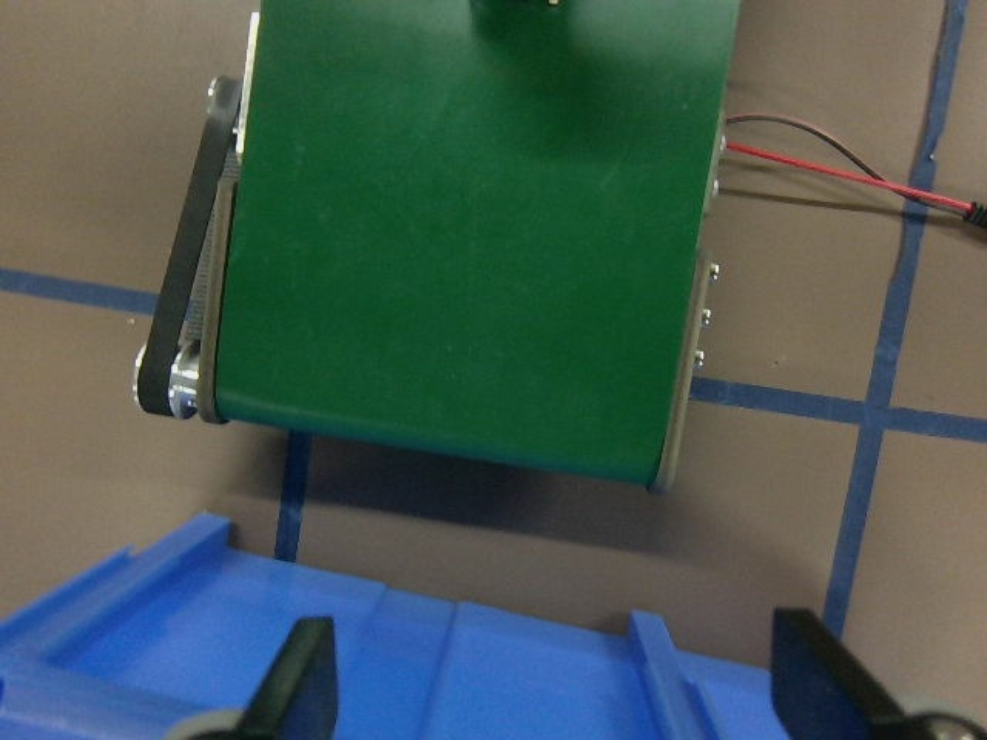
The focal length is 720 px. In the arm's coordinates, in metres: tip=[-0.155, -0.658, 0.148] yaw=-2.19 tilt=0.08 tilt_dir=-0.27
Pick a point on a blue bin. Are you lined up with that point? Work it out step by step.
Blue bin: pixel (165, 635)
Spot straight below the gripper: (535, 491)
Offset right in the picture ~ -0.121 m
Offset up in the picture ~ -0.027 m
Picture right, in the arm's axes = (cos(yaw), sin(yaw)) = (cos(-2.19), sin(-2.19)) = (-0.580, -0.814)
Picture up, in the arm's axes = (-sin(yaw), cos(yaw)) = (0.814, -0.580)
Move = offset right * picture right + offset up * picture up = -0.121 * (-0.580, -0.814) + (-0.027) * (0.814, -0.580) = (0.048, 0.114) m
New position = tip + move = (-0.155, -0.658) + (0.048, 0.114) = (-0.107, -0.544) m
Distance to move = sqrt(0.048**2 + 0.114**2) = 0.124 m
Lined up (within 0.02 m)? 0.124 >= 0.02, so no
